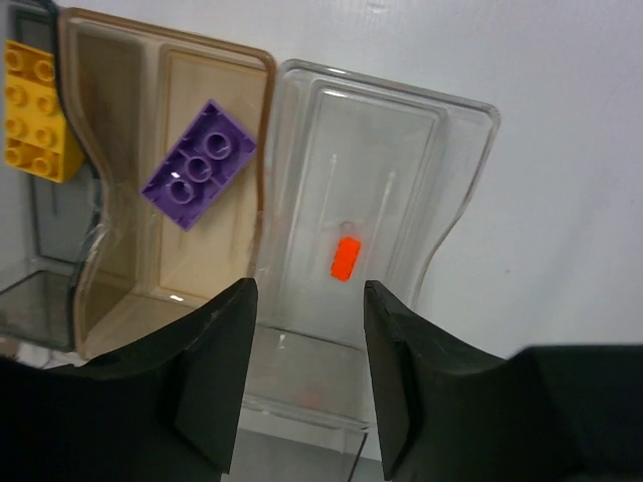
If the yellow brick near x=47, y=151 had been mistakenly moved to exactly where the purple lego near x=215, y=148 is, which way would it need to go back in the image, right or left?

left

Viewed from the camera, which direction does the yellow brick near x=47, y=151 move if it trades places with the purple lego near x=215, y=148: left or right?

right

